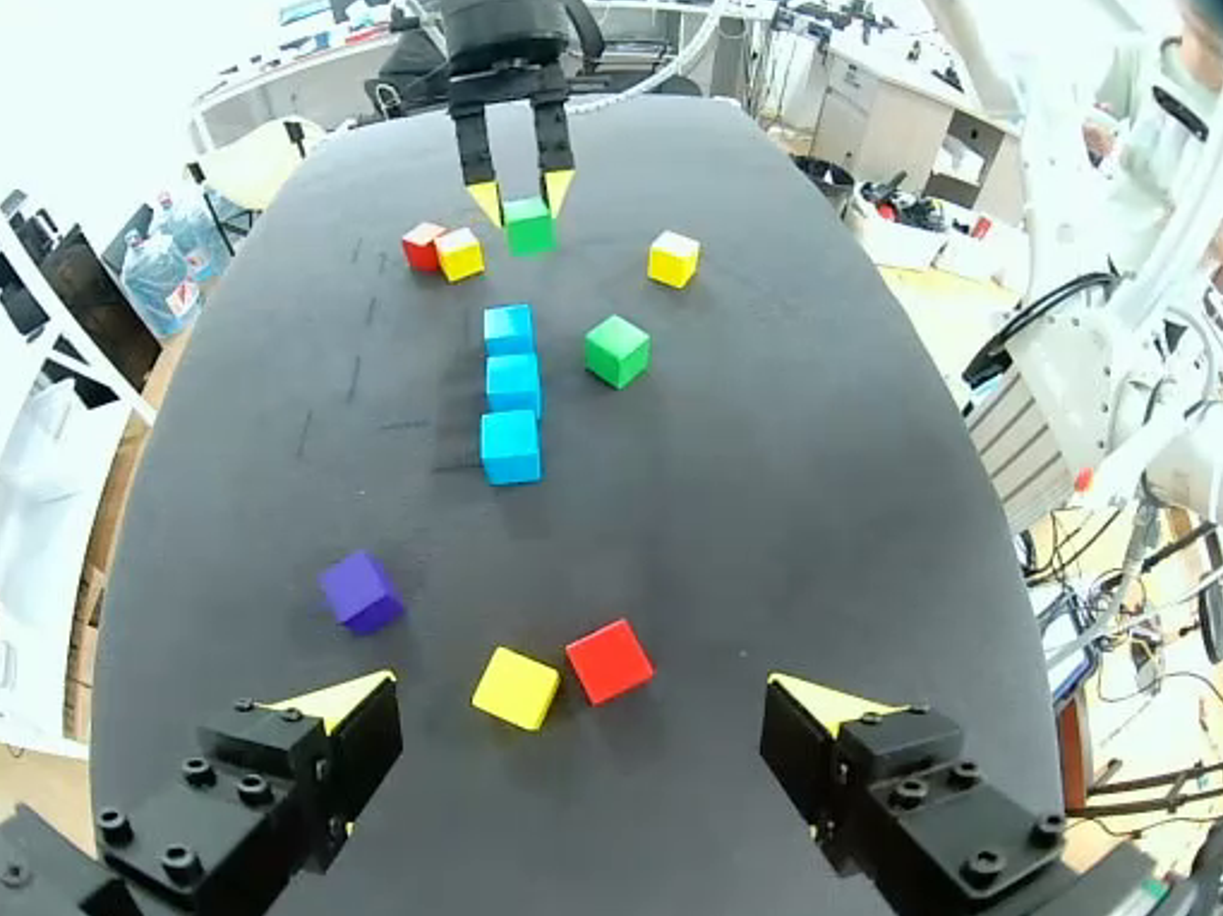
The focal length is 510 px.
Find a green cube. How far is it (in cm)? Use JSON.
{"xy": [617, 348], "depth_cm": 30.1}
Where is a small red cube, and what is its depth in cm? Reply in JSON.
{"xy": [612, 665], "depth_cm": 21.7}
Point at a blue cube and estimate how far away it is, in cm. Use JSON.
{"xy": [511, 437], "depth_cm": 27.4}
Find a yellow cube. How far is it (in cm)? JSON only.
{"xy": [516, 689], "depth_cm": 21.2}
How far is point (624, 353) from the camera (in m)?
0.299
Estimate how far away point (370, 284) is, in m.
0.388
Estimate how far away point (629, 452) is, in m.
0.301
